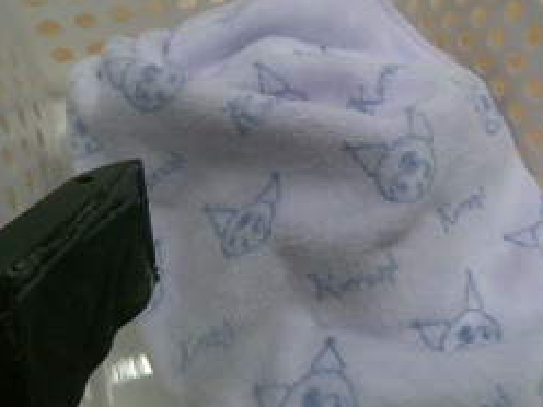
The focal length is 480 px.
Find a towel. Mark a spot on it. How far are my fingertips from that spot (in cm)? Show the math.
Where the fingertips would meet: pixel (377, 200), depth ≈ 11.4 cm
Towel: pixel (373, 303), depth ≈ 13.3 cm
Ahead = object depth - fingertip depth = 13.3 - 11.4 = 1.9 cm
Right of the fingertips ≈ 0.0 cm
Down from the fingertips ≈ 3.0 cm
Total distance = √(ahead² + right² + down²) = √(1.9² + 0.0² + 3.0²) = 3.6 cm
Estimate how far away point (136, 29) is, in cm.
22.0
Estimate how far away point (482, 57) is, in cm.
22.3
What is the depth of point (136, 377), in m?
0.173
